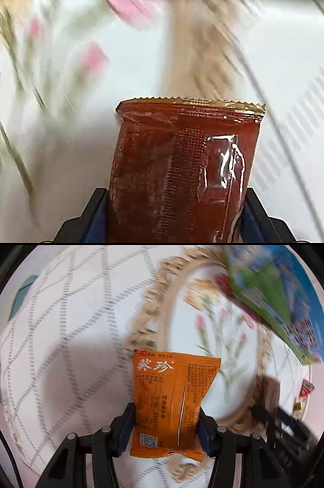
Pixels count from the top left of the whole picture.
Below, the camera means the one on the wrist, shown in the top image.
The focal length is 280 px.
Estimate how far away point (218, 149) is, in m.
0.092
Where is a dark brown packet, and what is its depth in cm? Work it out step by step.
Location: (180, 200)
Edges: (108, 188), (243, 205)
Apparent span = √((243 - 108)² + (205 - 188)²) = 136 px
Actual span ≈ 4.7 cm
Depth = focal length · actual span / apparent span = 280 · 4.7 / 136 = 9.7 cm
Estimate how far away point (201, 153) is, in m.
0.092
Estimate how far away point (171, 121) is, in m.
0.095
